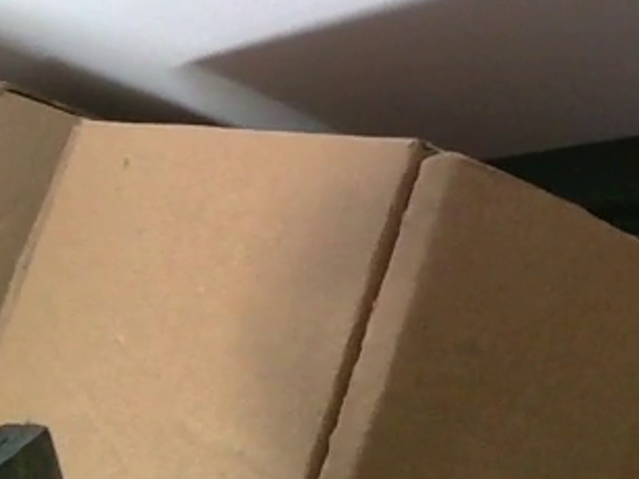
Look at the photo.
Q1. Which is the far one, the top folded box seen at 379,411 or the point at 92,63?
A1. point at 92,63

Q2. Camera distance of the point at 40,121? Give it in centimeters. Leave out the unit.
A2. 28.0

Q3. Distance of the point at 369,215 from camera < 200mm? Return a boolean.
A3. True

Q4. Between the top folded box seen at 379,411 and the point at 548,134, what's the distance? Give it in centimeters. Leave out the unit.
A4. 15.4

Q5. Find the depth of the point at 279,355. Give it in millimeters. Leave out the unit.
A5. 116

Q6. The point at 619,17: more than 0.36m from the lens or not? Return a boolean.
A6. False

